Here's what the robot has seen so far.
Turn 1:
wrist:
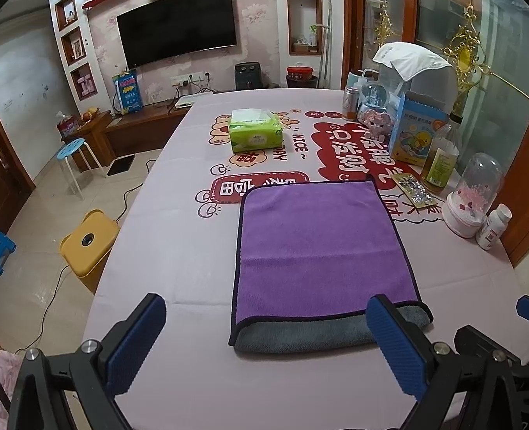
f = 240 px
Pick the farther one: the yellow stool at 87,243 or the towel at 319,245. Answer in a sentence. The yellow stool is the more distant one.
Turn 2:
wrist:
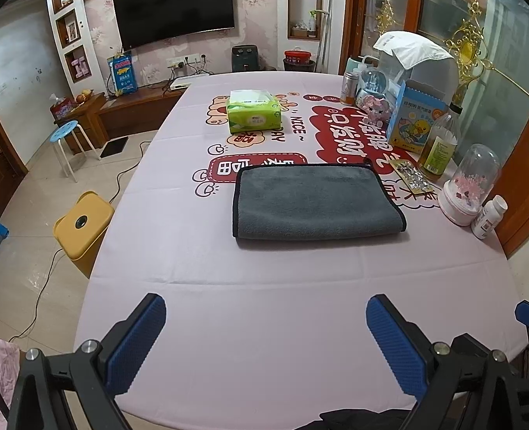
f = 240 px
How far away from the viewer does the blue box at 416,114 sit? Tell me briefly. 478mm.
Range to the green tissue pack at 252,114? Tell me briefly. Estimated at 561mm.
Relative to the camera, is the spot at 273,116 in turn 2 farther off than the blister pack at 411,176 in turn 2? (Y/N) Y.
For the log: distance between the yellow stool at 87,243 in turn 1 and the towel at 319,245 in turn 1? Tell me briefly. Looks like 961mm.
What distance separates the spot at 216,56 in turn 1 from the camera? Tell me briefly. Approximately 1881mm.
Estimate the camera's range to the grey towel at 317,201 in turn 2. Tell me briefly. About 428mm.
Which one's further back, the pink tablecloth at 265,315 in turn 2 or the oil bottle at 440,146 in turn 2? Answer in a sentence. The oil bottle, it's more distant.
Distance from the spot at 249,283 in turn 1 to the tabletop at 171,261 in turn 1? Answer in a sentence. That's roughly 149mm.
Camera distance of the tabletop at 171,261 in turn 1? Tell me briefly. Roughly 398mm from the viewpoint.
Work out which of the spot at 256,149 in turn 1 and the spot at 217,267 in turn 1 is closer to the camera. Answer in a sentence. The spot at 217,267 in turn 1 is closer.
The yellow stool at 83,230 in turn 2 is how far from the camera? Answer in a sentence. It's 794mm away.
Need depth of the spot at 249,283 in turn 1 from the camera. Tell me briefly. Estimated at 358mm.
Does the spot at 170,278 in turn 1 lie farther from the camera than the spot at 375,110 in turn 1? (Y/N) N.
